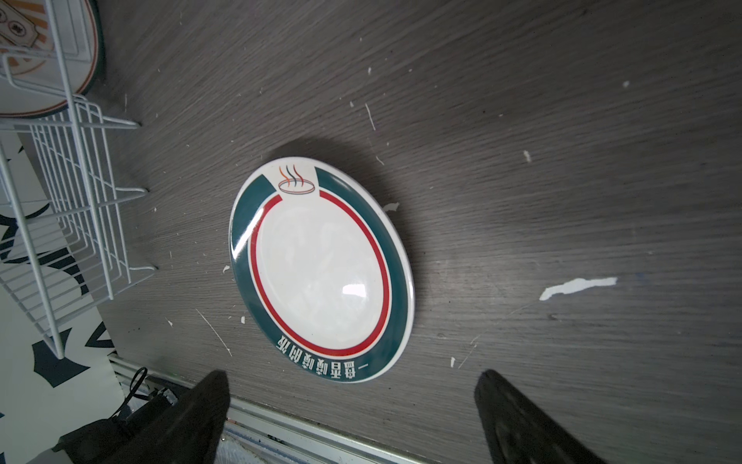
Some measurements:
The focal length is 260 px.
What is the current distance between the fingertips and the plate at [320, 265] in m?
~0.128 m
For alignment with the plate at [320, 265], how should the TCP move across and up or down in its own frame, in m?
left: 0.033 m, then down: 0.030 m
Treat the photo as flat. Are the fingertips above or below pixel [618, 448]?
above
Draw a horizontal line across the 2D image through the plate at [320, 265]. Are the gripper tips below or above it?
below
